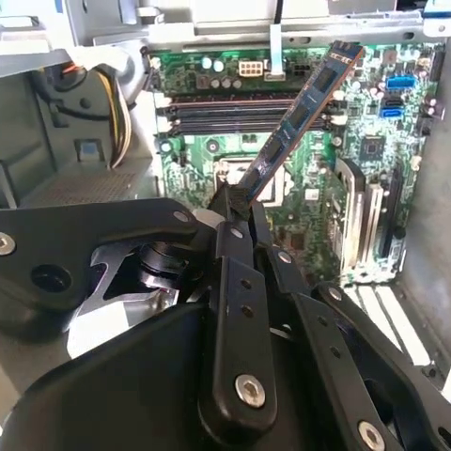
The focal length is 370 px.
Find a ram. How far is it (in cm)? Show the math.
Position in the image: (307, 104)
Opposite edges: (247, 195), (349, 43)
Apparent span = √((349 - 247)² + (195 - 43)²) = 183 px
Actual span ≈ 6.9 cm
Distance from the camera = focal length · actual span / apparent span = 370 · 6.9 / 183 = 14.0 cm
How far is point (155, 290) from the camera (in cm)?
10.7
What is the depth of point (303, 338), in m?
0.084
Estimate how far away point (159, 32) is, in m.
0.306
